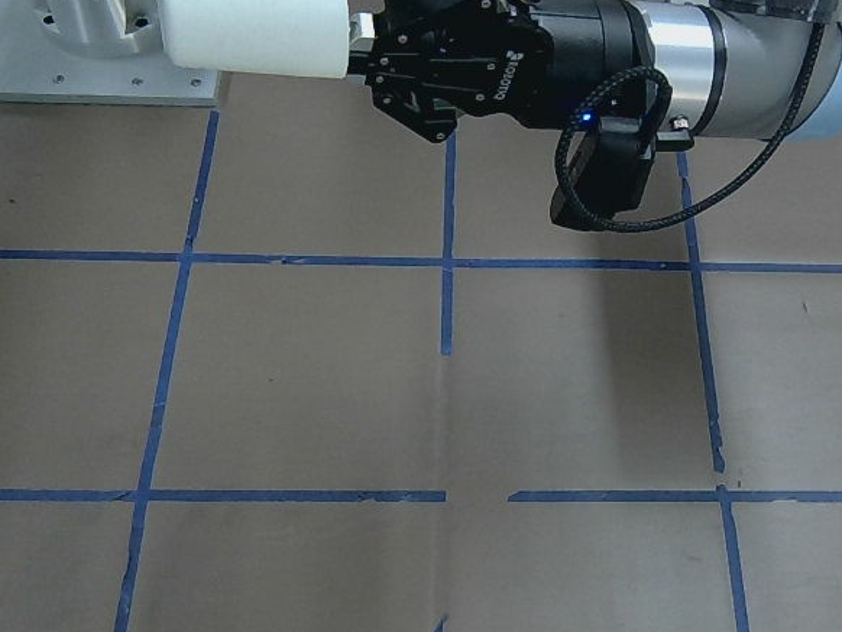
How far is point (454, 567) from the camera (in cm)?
82.4
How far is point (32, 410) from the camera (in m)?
0.873
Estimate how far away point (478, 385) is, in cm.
90.3
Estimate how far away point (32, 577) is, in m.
0.800
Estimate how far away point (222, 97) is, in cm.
104.8
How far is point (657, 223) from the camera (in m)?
1.016
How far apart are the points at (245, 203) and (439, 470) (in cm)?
34.4
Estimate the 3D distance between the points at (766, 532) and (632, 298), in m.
0.250
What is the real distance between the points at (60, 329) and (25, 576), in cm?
22.9
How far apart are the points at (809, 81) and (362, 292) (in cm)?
49.2
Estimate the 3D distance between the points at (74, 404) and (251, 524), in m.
0.195
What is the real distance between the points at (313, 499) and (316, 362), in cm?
13.3
